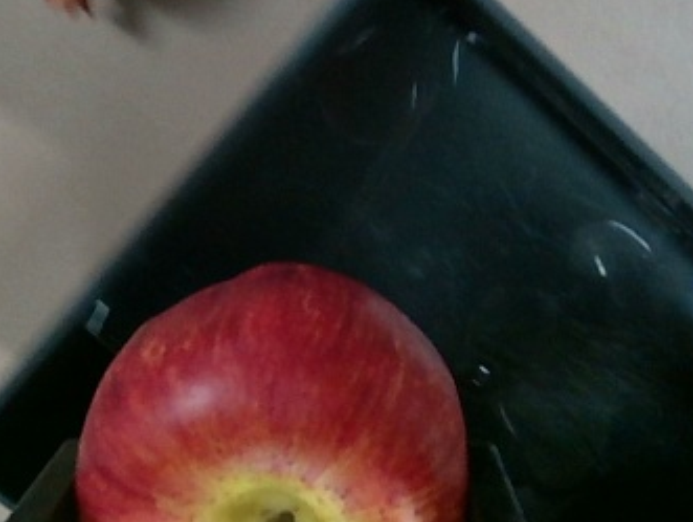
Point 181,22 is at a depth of 323mm.
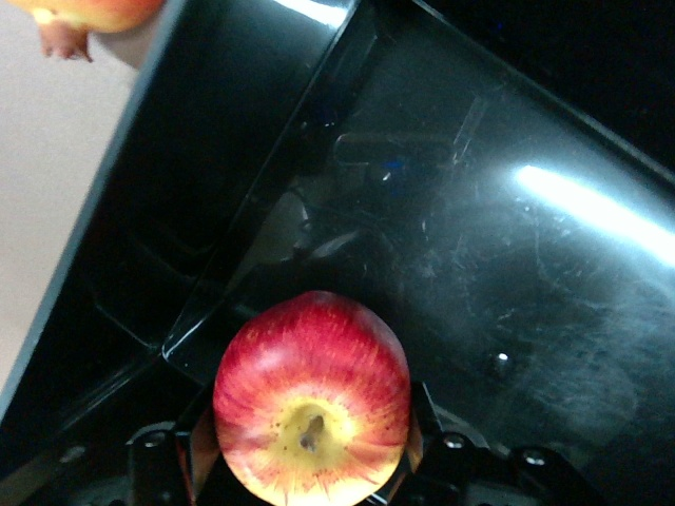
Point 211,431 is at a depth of 135mm.
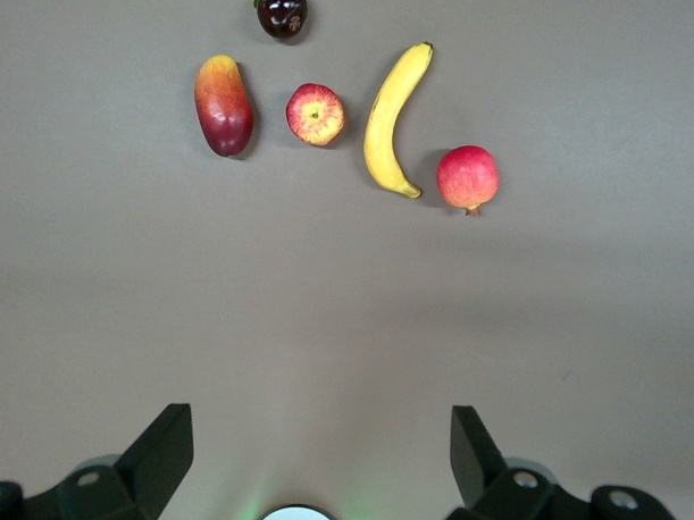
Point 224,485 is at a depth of 702mm.
